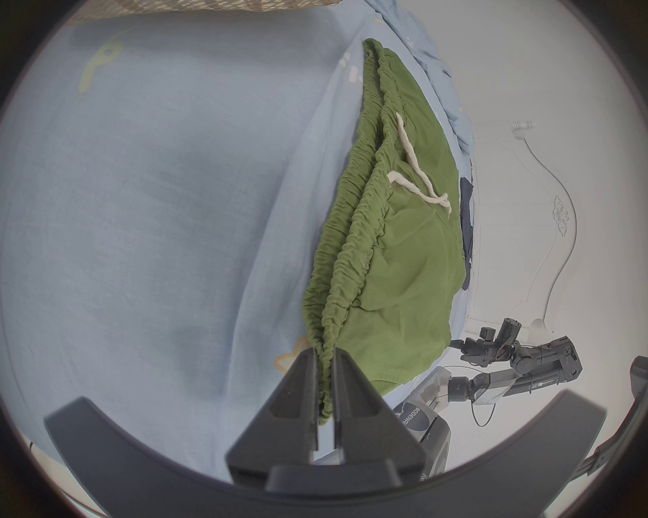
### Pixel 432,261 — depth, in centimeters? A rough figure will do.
I'd say 15 cm.

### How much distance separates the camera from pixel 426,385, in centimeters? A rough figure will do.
Maybe 36 cm.

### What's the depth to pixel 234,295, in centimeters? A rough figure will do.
That's 8 cm.

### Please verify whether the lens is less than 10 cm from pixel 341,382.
yes

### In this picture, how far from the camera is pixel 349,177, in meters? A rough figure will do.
It's 0.11 m away.

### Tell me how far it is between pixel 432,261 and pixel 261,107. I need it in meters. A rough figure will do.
Estimated: 0.18 m.

